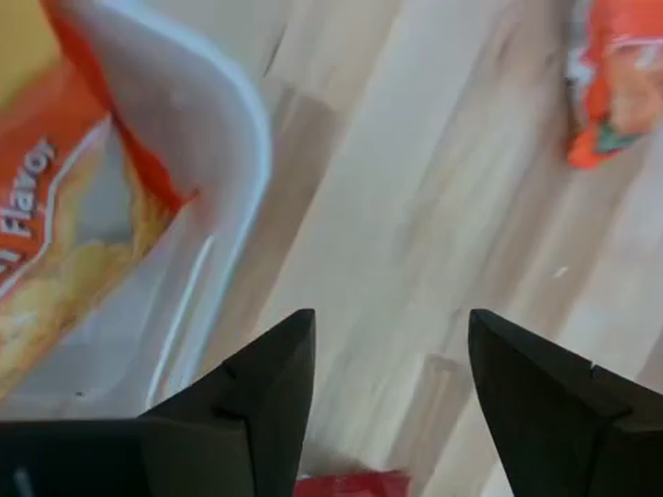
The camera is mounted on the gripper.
### lateral/vertical alignment correction for the white bin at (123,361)
(in centimetres)
Left 10.3 centimetres / down 4.7 centimetres

### lateral/vertical alignment correction for the red-and-yellow packet at (658,47)
(in centimetres)
Right 12.5 centimetres / up 7.4 centimetres

### If the end effector travels 3 centimetres straight along where it's pointed, does it stop short of the white bin? True or false?
True

